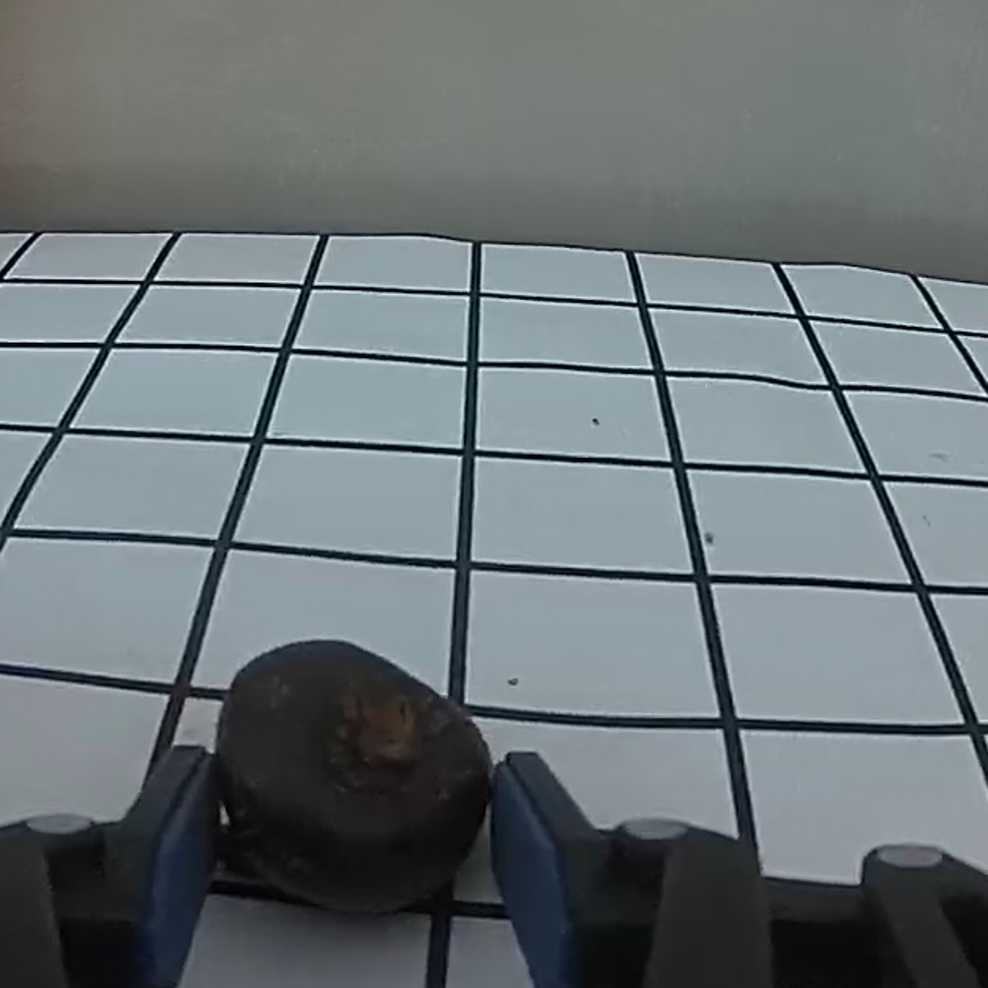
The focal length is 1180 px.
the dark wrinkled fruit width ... 3.4 centimeters
